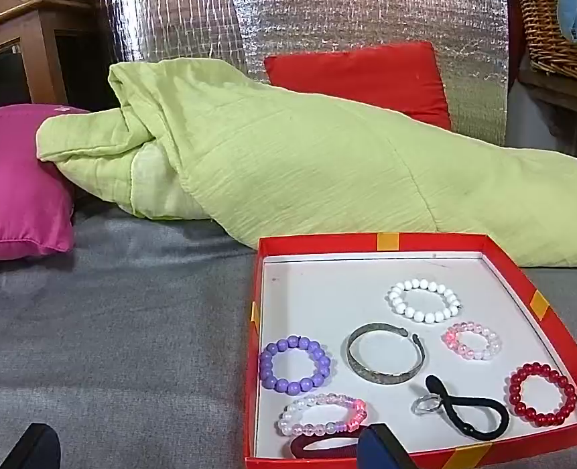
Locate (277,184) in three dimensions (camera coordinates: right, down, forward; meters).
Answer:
(-0.010, -0.051, 0.423)

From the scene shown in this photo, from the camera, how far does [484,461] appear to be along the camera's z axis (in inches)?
8.03

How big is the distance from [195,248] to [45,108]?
0.365 m

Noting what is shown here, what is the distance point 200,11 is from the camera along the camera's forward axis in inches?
34.29

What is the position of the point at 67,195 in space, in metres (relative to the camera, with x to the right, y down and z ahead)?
(-0.268, -0.058, 0.457)

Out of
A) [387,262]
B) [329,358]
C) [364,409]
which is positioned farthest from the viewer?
[387,262]

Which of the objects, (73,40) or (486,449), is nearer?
(486,449)

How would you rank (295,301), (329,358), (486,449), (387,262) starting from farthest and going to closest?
(387,262) → (295,301) → (329,358) → (486,449)

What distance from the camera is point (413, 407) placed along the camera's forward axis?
25.5 centimetres

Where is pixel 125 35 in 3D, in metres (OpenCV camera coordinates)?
(-0.369, -0.518, 0.887)

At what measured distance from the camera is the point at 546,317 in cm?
31.0

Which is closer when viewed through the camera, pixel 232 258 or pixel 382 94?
pixel 232 258

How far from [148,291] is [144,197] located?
0.109 metres

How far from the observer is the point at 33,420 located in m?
0.239

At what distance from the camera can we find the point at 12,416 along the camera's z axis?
238mm

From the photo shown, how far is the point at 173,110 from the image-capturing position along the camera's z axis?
43.6 cm

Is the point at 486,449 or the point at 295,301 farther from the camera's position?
the point at 295,301

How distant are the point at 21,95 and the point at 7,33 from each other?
0.154 meters

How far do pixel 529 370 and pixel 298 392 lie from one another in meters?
0.185

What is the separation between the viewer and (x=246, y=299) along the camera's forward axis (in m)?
0.383

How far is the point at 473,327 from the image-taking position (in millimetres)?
322

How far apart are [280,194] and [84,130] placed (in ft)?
0.794

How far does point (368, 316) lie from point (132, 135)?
1.038 feet
